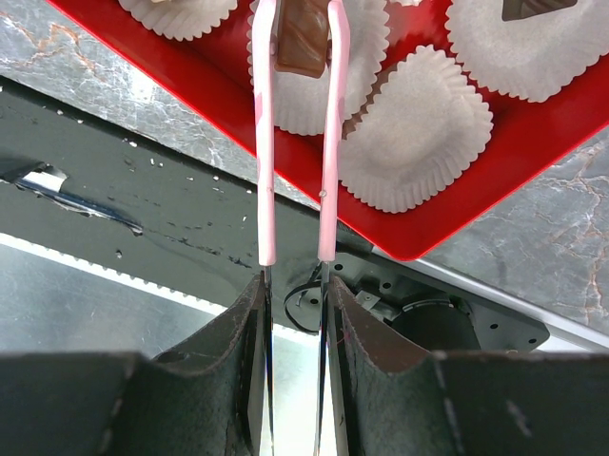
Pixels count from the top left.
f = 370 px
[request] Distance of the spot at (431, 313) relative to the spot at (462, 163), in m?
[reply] 0.113 m
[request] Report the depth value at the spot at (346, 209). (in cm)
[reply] 19.2 cm
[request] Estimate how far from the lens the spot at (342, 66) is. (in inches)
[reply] 5.1 in
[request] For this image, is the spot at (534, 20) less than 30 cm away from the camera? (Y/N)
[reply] Y
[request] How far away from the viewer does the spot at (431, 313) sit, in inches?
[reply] 10.3 in
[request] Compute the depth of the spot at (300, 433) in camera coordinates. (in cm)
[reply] 44.3 cm
